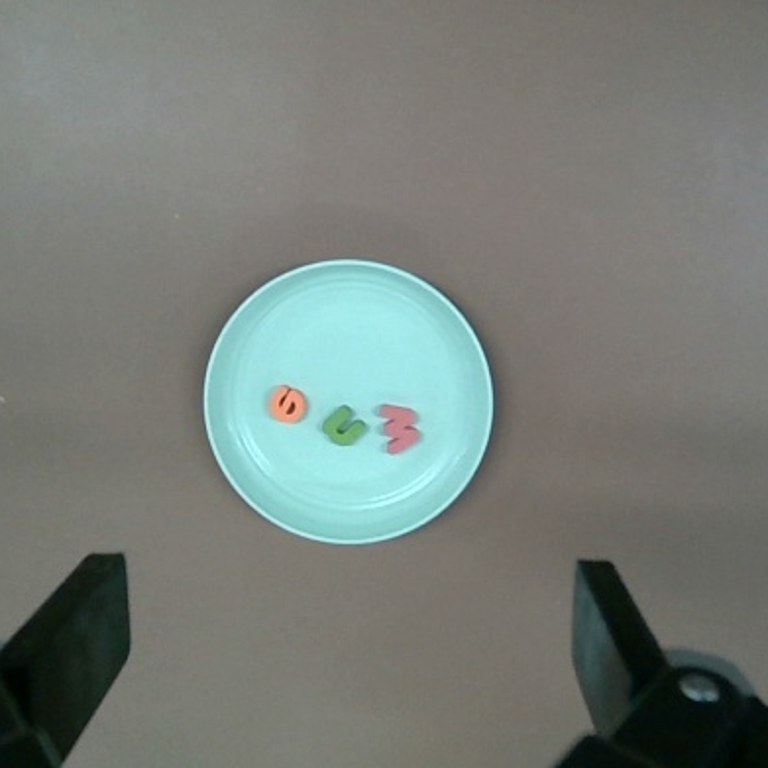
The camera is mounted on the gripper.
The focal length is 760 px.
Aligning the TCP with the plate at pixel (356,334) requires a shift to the left.
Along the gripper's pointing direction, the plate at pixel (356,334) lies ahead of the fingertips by 37 cm.
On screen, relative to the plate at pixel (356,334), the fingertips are lower.
